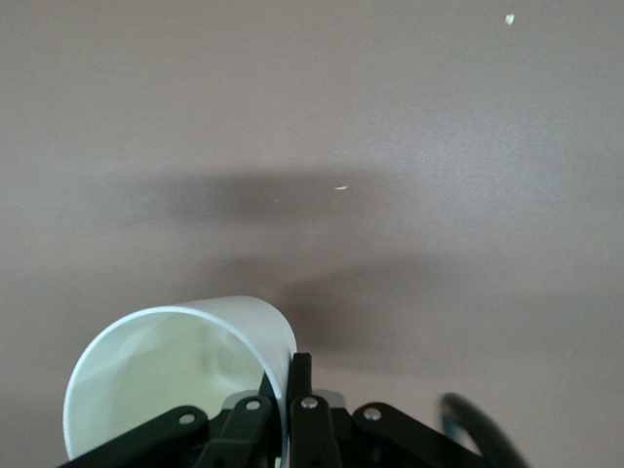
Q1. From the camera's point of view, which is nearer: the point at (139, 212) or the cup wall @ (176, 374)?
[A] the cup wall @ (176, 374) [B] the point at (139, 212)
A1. A

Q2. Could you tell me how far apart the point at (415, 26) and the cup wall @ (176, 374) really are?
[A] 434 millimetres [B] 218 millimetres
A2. B

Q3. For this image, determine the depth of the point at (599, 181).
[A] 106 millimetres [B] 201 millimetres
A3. B

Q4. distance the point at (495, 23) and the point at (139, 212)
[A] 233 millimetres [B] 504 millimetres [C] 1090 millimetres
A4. A

